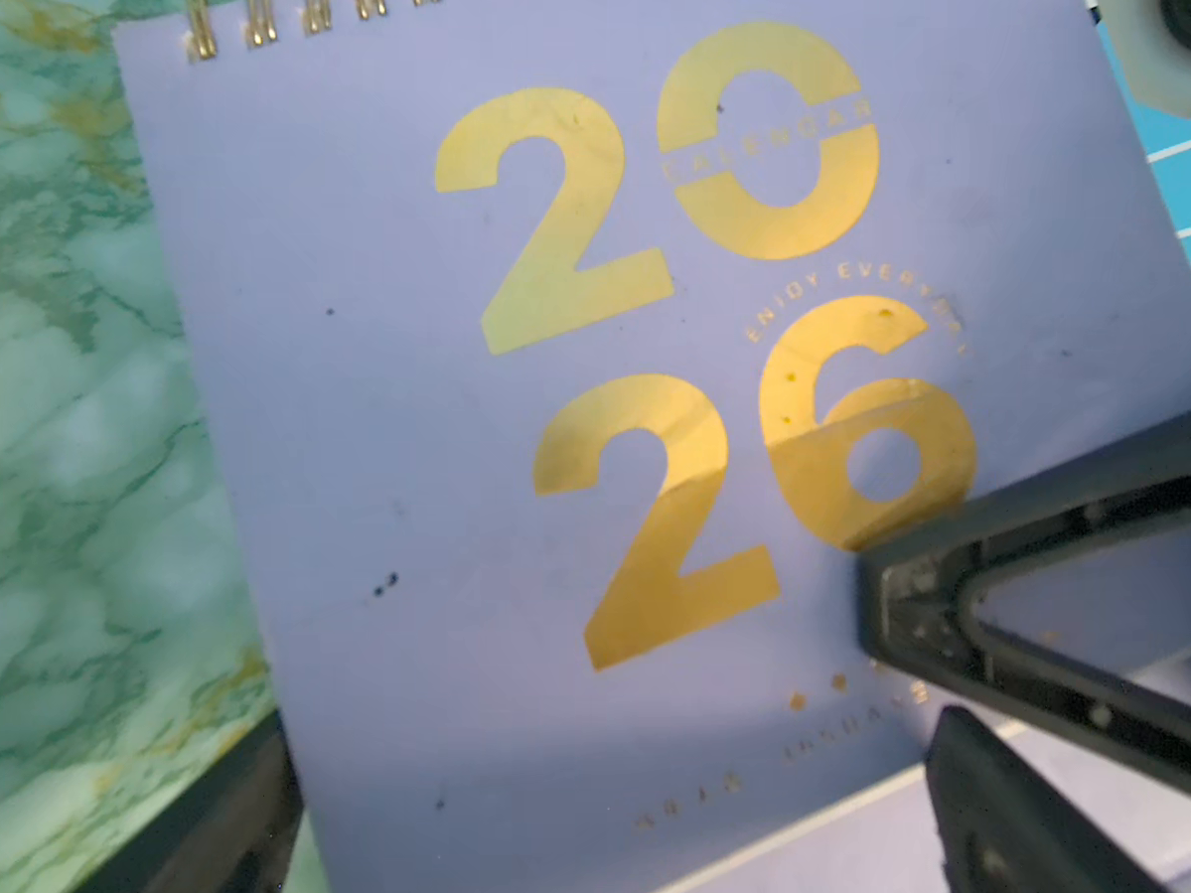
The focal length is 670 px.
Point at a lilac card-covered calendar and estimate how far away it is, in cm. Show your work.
Pixel: (670, 249)
Opposite edges: (236, 511), (1179, 250)
Size in pixels = sqrt((1179 - 236)**2 + (511 - 250)**2) = 978 px
Actual size ~ 14.9 cm
Distance = focal length * actual size / size in pixels = 670 * 14.9 / 978 = 10.2 cm
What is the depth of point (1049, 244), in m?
0.10
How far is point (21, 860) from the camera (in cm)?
9.5
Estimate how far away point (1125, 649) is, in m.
0.10
